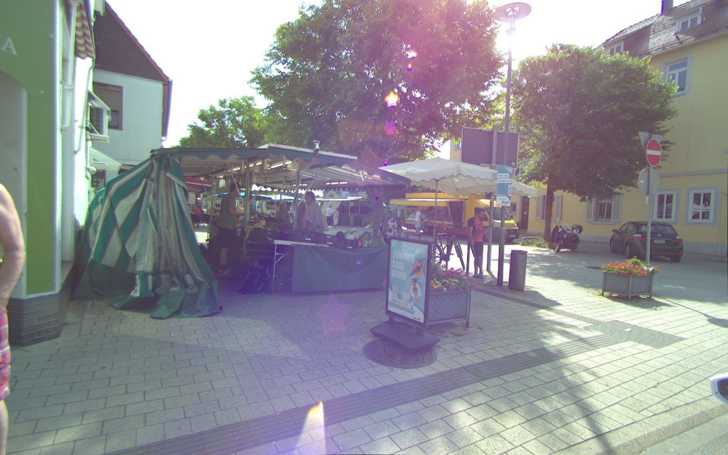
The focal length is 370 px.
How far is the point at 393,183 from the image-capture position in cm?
739

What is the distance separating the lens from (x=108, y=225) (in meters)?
5.32

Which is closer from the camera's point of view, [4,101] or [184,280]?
[4,101]

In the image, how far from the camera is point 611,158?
57.8 ft

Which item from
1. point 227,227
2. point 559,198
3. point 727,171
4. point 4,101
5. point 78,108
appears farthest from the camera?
point 559,198

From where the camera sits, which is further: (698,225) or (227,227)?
(698,225)

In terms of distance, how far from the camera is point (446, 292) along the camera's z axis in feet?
15.9

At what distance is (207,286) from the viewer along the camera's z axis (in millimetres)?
5127

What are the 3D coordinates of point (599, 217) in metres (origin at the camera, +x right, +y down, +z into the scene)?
(14.63, -0.78, 23.49)

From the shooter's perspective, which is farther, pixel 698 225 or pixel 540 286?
pixel 698 225

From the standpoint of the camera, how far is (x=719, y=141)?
59.4 feet

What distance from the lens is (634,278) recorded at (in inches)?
299

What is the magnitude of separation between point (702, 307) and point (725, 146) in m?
16.4

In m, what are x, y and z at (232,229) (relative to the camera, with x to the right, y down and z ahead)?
(-2.69, -0.02, 7.50)

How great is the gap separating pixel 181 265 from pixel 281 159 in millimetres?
2133

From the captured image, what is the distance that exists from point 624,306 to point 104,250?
27.5ft

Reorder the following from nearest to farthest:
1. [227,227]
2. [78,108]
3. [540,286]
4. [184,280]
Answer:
[184,280]
[78,108]
[227,227]
[540,286]

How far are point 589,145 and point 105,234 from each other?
17810 millimetres

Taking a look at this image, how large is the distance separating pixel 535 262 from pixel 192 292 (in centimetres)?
1137

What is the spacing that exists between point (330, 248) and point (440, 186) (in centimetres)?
592

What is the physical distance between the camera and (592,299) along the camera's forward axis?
7.08 m

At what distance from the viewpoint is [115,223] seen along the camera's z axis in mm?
5328

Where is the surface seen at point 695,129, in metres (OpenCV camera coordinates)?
(16.70, -4.92, 18.96)
